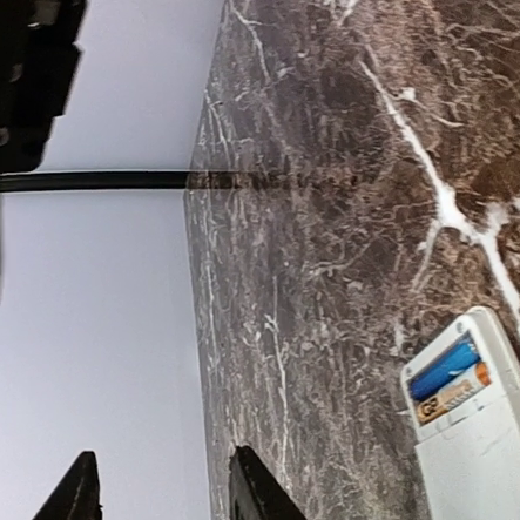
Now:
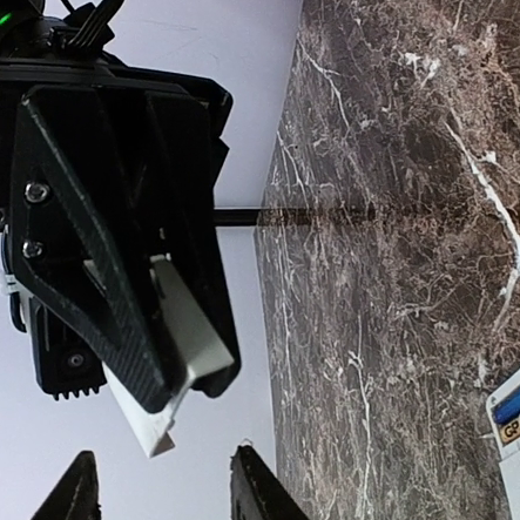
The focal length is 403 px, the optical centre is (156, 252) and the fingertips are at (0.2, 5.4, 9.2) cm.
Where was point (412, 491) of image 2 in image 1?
[328, 468]
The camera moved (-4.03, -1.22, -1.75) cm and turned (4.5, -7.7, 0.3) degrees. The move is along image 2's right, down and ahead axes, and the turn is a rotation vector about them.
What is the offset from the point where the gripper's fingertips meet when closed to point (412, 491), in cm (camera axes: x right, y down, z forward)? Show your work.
Same point in image 1: (328, 468)
Lens distortion: too large to triangulate
Depth by eye ≈ 21.2 cm
Right of the camera ≈ 18.3 cm
Down from the camera ≈ 17.0 cm
Offset = (right, down, depth) - fingertips = (18.3, 17.0, 21.2) - (0.2, 5.4, 9.2) = (18.1, 11.6, 12.0) cm
Between the fingers? no
